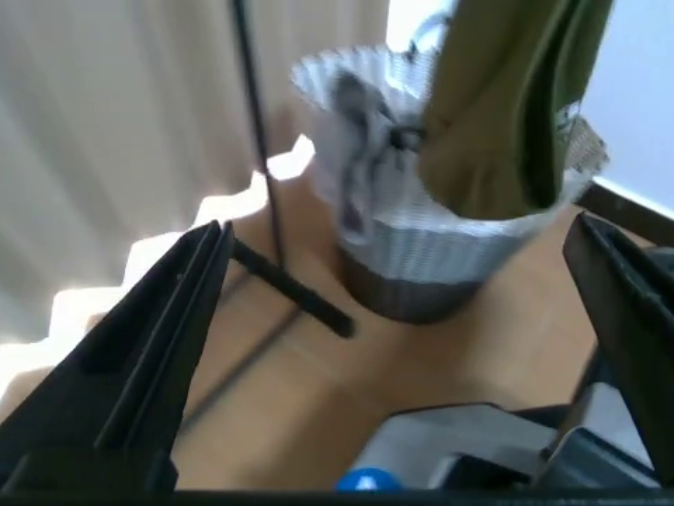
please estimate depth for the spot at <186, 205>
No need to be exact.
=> It's 106 cm away.
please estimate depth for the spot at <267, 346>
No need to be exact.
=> It's 96 cm away.
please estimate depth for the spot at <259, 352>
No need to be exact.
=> It's 95 cm away.
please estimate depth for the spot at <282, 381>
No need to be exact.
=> It's 91 cm away.
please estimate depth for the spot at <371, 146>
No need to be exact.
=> It's 59 cm away.
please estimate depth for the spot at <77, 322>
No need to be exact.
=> It's 96 cm away.
